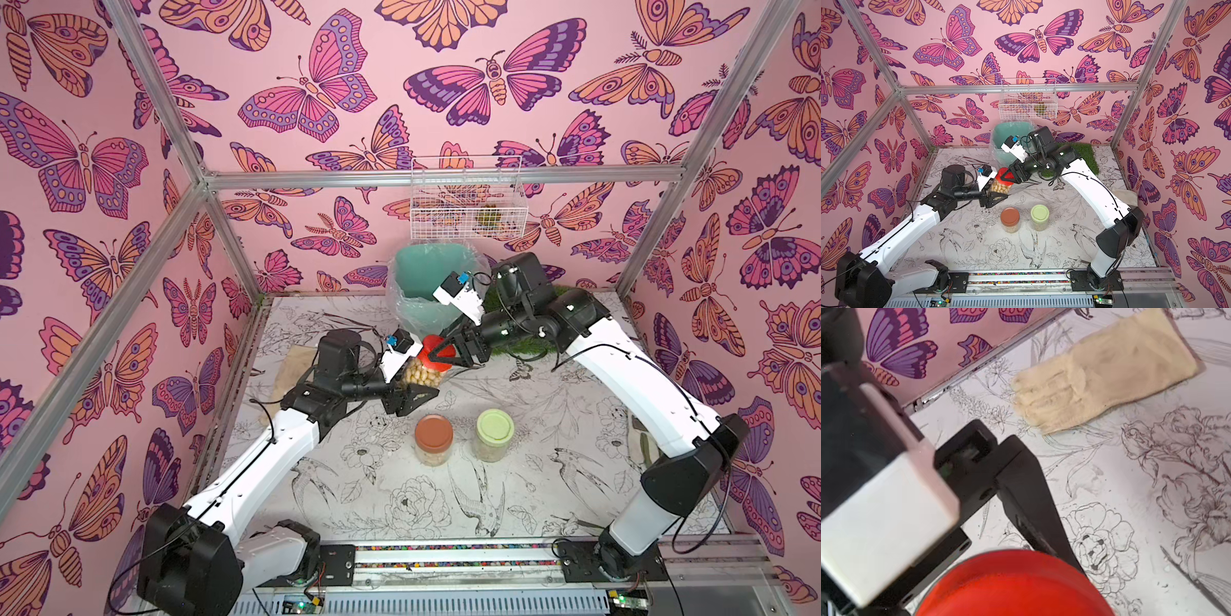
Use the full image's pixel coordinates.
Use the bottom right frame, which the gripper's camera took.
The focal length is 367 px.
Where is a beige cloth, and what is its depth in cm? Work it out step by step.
Pixel: (1106, 369)
Edges: (1015, 411), (1182, 336)
Size in the image = √((1182 − 1015)² + (411 − 336)²) = 183 px
Real size ≈ 25.0 cm
Distance from the camera = focal length × real size ÷ size in the image = 367 × 25.0 ÷ 183 = 50.1 cm
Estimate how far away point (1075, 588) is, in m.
0.085
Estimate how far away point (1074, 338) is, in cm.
58.6
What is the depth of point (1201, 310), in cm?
51.5
